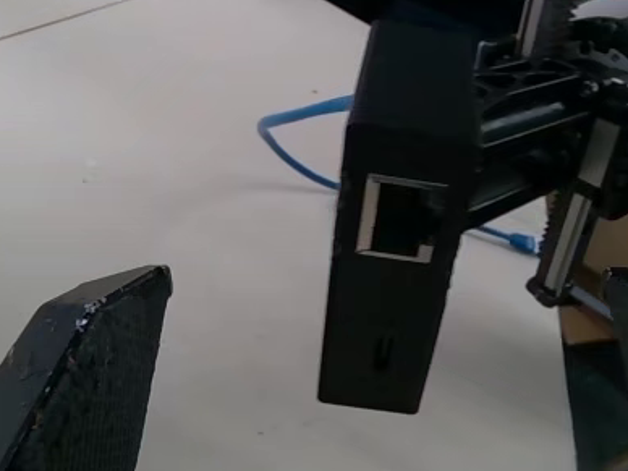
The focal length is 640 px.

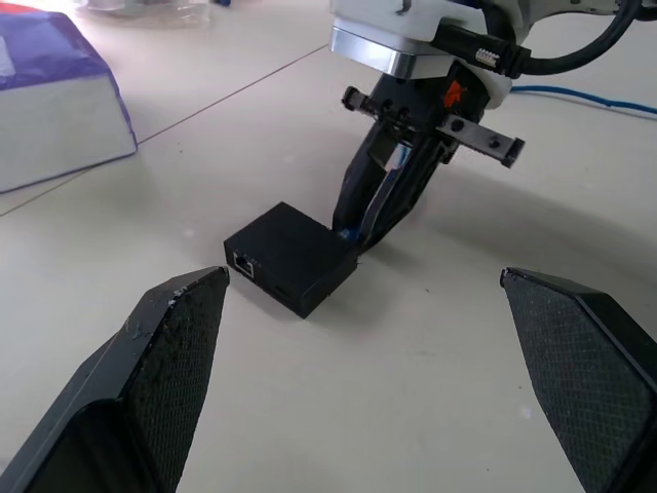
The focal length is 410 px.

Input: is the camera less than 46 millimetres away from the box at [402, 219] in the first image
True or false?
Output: False
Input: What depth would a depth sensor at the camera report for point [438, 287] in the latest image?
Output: About 211 millimetres from the camera.
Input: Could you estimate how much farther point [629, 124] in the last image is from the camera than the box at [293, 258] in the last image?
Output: The gap is 144 millimetres.
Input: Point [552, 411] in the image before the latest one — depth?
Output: Roughly 329 millimetres from the viewpoint.
